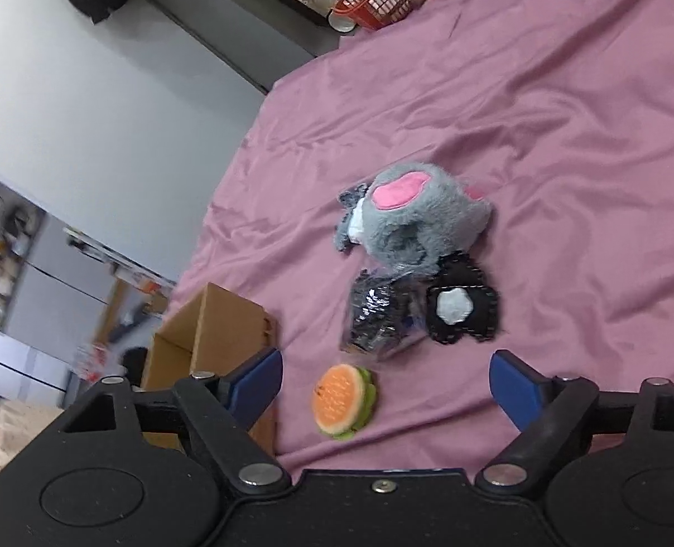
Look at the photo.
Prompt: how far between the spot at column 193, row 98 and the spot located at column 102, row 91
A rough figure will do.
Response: 39 cm.

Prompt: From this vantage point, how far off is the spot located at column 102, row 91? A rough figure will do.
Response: 127 cm.

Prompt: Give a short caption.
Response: A gripper reaches toward a plush toy and other small items on a pink sheet.

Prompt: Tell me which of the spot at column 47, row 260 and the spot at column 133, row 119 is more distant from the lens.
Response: The spot at column 47, row 260.

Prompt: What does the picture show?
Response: A black gripper with blue pads faces a wrinkled pink sheet holding a grey plush toy, a toy burger, a black item in clear plastic and a black fuzzy item with a pale patch, with an open box at the left.

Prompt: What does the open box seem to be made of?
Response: Brown cardboard

